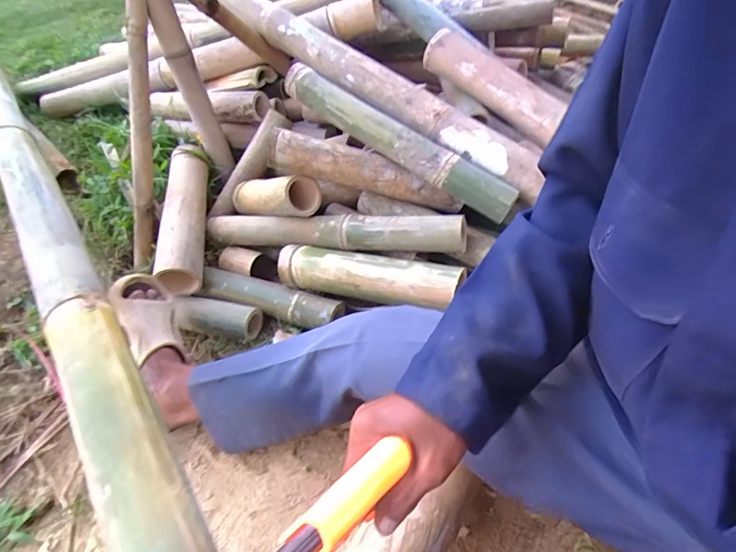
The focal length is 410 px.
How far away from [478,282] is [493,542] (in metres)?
0.411

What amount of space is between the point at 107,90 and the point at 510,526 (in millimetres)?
1489

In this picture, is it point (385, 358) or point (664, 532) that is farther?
point (385, 358)

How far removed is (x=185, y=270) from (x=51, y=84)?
96.4cm

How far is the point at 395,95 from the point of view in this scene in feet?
2.487

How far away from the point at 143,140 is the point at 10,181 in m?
0.236

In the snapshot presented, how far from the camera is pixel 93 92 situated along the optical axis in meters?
1.224

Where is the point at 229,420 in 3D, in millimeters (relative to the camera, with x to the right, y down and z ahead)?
(-206, 214, 604)

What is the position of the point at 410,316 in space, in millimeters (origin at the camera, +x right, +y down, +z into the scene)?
(50, 49, 486)

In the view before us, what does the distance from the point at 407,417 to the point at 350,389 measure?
0.654ft

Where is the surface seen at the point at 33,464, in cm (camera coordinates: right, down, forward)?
(-54.7, 30.8, 66.5)

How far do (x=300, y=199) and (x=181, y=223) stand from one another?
0.248 metres

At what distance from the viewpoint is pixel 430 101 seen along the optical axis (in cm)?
73.4

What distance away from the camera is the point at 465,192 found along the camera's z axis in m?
0.668

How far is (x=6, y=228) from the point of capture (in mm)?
971

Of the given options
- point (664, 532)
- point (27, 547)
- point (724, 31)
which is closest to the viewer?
point (724, 31)

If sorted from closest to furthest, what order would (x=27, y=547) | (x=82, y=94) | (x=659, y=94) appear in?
1. (x=659, y=94)
2. (x=27, y=547)
3. (x=82, y=94)

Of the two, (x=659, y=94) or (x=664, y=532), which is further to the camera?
(x=664, y=532)

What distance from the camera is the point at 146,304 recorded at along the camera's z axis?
0.680m

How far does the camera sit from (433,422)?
28.9 centimetres

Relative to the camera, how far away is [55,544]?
1.900 ft

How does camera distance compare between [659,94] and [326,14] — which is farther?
[326,14]

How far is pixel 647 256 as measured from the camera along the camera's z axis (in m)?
0.223
